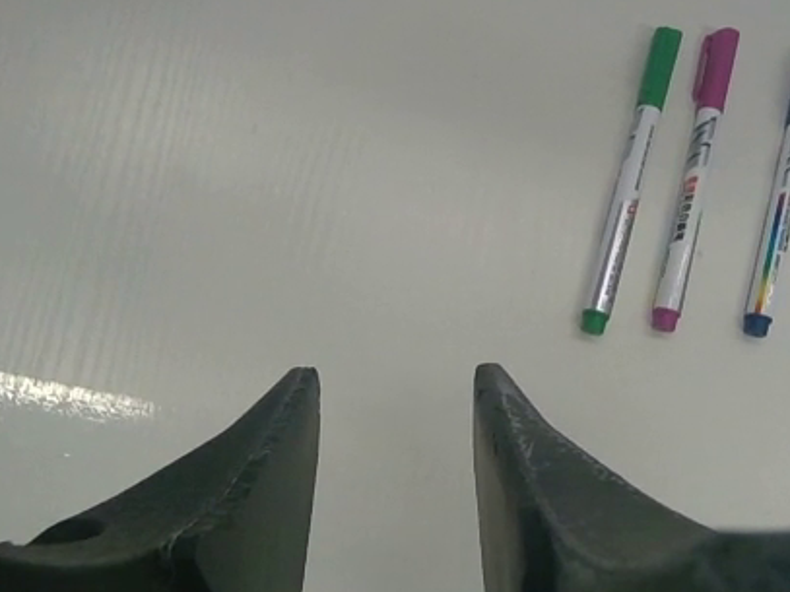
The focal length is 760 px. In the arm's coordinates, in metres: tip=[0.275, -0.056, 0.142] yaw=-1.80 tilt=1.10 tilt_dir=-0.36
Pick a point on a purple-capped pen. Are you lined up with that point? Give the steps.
Purple-capped pen: pixel (721, 47)
Where the gripper would land if lowered vertically: (319, 410)
Gap right in the picture ≈ 0.170 m
Gap up in the picture ≈ 0.160 m
Picture right, in the arm's axes = (cos(yaw), sin(yaw)) = (cos(-1.80), sin(-1.80)) = (-0.227, -0.974)
Picture up, in the arm's axes = (-sin(yaw), cos(yaw)) = (0.974, -0.227)
Move = gap right × picture right + gap up × picture up = 0.170 × (-0.227, -0.974) + 0.160 × (0.974, -0.227) = (0.117, -0.202) m
Goal = tip + move = (0.275, -0.056) + (0.117, -0.202) = (0.392, -0.258) m
Distance to move = √(0.117² + (-0.202)²) = 0.233 m
Lined up (within 0.02 m)? 0.233 ≥ 0.02, so no
